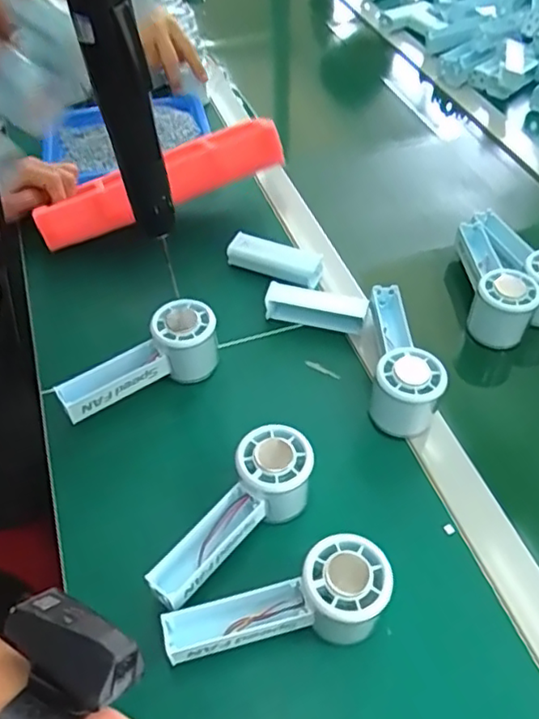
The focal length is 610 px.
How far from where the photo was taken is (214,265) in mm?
705

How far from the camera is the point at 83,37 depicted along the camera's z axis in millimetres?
400

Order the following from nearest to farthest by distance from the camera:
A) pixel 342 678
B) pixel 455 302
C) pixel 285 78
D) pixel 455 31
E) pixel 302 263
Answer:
pixel 342 678 < pixel 302 263 < pixel 455 302 < pixel 455 31 < pixel 285 78

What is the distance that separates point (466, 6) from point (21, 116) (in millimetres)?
862

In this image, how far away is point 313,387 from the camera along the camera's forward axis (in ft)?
1.909

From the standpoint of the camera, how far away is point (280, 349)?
610 mm

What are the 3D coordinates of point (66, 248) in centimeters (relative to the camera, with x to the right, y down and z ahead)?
(-22.1, -12.0, 67.4)

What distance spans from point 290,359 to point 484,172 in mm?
561

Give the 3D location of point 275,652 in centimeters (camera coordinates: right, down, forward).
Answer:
(0.4, 19.8, 41.0)

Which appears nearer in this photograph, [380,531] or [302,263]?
[380,531]

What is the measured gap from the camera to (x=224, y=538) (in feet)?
1.475

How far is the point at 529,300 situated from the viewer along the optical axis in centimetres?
57.3

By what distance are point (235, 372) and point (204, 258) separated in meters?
0.175

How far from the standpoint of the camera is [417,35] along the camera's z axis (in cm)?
112.7

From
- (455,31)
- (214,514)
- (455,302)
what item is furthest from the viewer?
(455,31)

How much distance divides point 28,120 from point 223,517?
384 millimetres

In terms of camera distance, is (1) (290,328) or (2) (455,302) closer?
(1) (290,328)

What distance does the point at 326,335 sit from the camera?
626 millimetres

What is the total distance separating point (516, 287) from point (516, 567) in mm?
262

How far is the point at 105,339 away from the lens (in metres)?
0.728

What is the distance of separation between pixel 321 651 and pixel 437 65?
2.982ft

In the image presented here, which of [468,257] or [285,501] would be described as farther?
[468,257]

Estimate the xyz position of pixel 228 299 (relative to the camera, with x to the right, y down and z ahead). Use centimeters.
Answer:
(-4.5, -6.6, 67.6)
